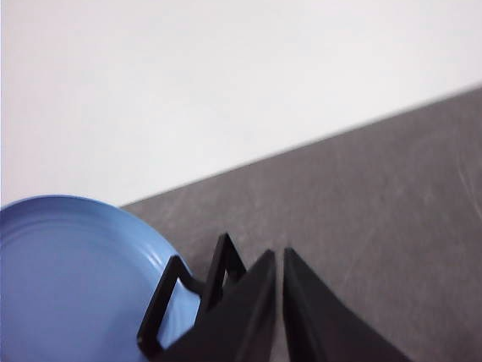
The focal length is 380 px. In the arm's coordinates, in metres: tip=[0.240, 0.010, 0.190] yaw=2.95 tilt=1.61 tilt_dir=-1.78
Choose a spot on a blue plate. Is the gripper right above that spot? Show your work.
Blue plate: pixel (72, 282)
Where the gripper would land: below the image
Gap right in the image ≈ -0.215 m
Gap up in the image ≈ 0.177 m
Image right, in the arm's axes = (cos(yaw), sin(yaw)) = (cos(2.95), sin(2.95)) = (-0.982, 0.190)
Image up, in the arm's axes = (-sin(yaw), cos(yaw)) = (-0.190, -0.982)
Move = gap right · image right + gap up · image up = -0.215 · (-0.982, 0.190) + 0.177 · (-0.190, -0.982) = (0.177, -0.215) m
Goal = tip + move = (0.240, 0.010) + (0.177, -0.215) = (0.417, -0.205) m
Distance to move = √(0.177² + (-0.215)²) = 0.278 m
Lined up (within 0.02 m)? 0.278 ≥ 0.02, so no
